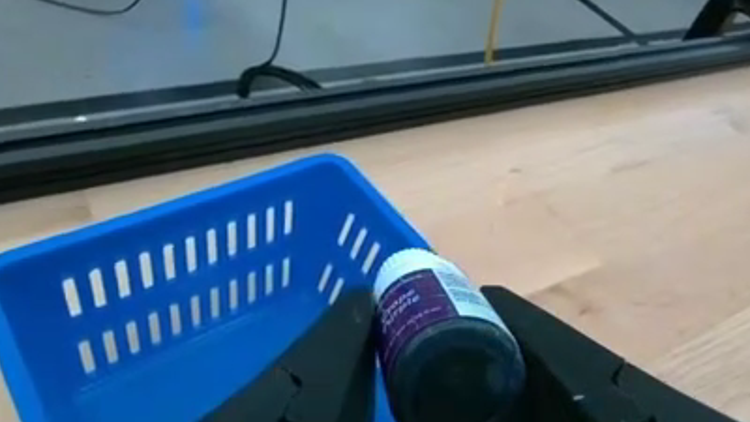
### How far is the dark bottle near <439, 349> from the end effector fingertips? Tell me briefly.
Straight-line range from the fingertips to the dark bottle near <439, 349>: 0.030 m.

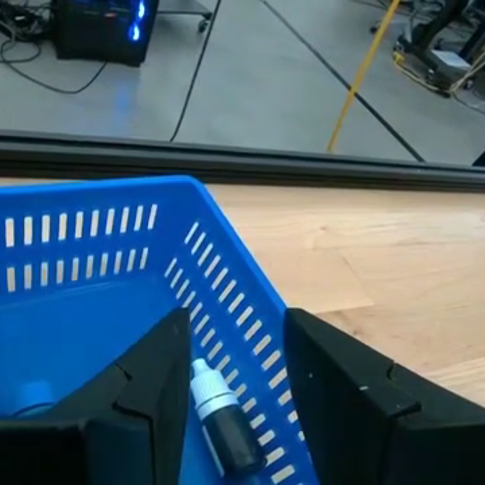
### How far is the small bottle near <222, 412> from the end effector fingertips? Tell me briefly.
Straight-line range from the fingertips to the small bottle near <222, 412>: 0.078 m.

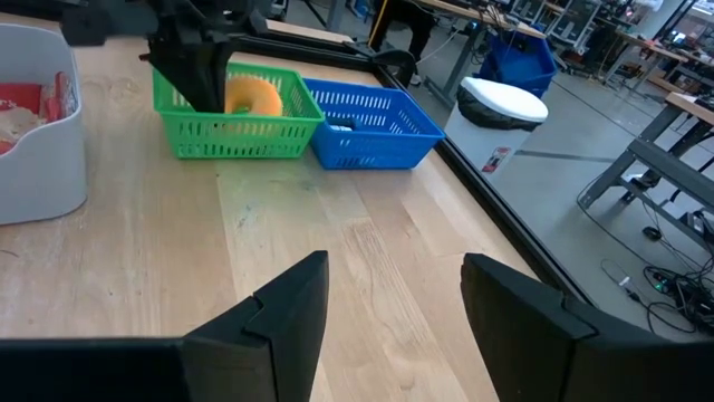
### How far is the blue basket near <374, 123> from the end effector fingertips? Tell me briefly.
Straight-line range from the fingertips to the blue basket near <374, 123>: 0.406 m.

